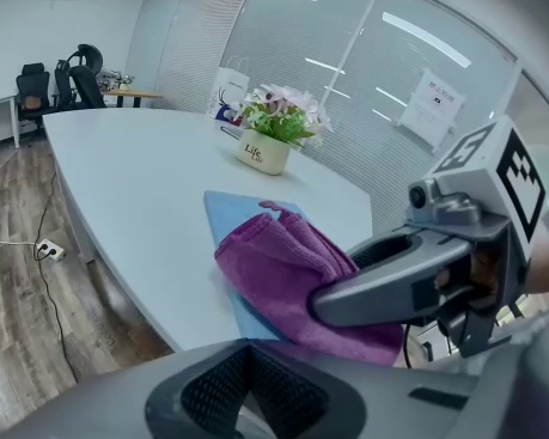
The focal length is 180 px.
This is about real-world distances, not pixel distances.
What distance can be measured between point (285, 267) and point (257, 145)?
0.35m

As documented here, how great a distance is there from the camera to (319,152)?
4.380ft

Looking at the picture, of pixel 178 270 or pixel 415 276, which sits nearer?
pixel 415 276

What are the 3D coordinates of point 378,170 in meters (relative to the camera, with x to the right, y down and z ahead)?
(0.722, -0.352, 1.201)

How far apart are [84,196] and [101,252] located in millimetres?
93

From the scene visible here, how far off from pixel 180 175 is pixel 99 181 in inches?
4.51

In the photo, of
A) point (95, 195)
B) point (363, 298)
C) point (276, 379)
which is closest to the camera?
point (276, 379)

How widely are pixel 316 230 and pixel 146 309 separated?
130mm

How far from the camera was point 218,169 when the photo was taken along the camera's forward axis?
0.33m

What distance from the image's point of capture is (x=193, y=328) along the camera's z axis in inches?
3.75

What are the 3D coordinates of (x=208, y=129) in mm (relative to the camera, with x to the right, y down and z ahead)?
(-229, -335, 612)

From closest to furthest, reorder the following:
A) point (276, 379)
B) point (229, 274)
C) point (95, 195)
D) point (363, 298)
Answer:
point (276, 379)
point (363, 298)
point (229, 274)
point (95, 195)

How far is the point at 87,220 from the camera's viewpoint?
11.8cm

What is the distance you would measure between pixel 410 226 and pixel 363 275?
0.08 meters

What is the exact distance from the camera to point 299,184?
0.46 m

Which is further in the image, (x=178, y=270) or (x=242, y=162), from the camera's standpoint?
(x=242, y=162)

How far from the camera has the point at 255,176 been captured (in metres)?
0.38

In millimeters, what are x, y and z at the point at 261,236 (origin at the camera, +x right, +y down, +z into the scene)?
(-8, 10, 108)

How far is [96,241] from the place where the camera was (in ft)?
0.36

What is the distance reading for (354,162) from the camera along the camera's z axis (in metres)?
1.25

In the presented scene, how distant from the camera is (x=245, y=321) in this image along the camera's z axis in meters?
0.11

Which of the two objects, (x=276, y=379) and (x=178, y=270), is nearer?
(x=276, y=379)

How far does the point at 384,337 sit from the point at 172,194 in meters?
0.26
